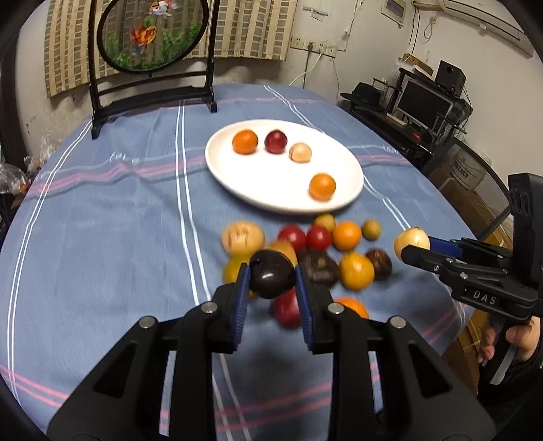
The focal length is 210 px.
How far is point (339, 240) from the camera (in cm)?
23.3
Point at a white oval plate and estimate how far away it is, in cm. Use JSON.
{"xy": [272, 183], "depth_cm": 30.6}
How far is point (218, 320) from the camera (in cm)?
6.9
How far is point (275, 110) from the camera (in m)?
0.52
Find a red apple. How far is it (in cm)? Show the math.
Position in the image: (276, 140)
Edge pixels: (265, 138), (286, 145)
Apparent size = √((286 - 265)² + (145 - 138)²) = 22 px
True size ≈ 3.8 cm
Depth = focal length × true size / apparent size = 210 × 3.8 / 22 = 36.3 cm
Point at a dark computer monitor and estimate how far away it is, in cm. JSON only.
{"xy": [421, 104], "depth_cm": 105.4}
